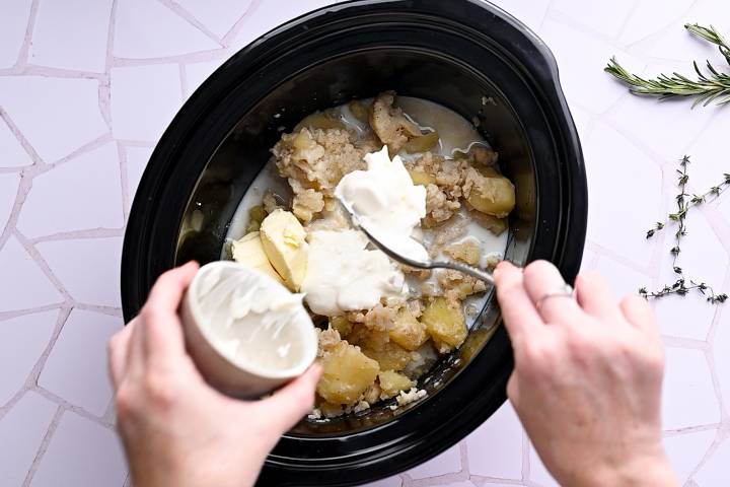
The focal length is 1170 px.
From this vantage point, how far off is the potato chunk near (x=346, y=374) (cm)? No need to be exact. Write numbers in words.
Eighty-one centimetres.
Work out how far the thyme sprig near (x=681, y=232) is from the camera's viewpoint. Answer in cm. No need to be exact. Write numbers in words.
Eighty-six centimetres.
So how far is the potato chunk near (x=346, y=374) from the food inside pot near (x=358, y=274) (cm)? No need to be exact. Write numbers in words.
Seven centimetres.
I want to know how far the food inside pot near (x=358, y=274) is from the camera. Answer in cm. No need to be exact. Write numbers in words.
Eighty-one centimetres.
how far the point at (x=54, y=264) from the butter pat near (x=285, y=247)
Answer in cm. No need to be exact. Write numbers in words.
Nineteen centimetres.
What is the depth value of the point at (x=464, y=237) (cm)? No need to be exact. Write numbers in words.
Eighty-five centimetres.
Say the depth of the metal spoon. Answer in cm. No need to be exact. Write numbers in words.
Seventy-eight centimetres.
What distance is the butter pat near (x=285, y=247) from the camera at (cm)? No need to be exact. Write numbers in words.
Eighty-two centimetres.
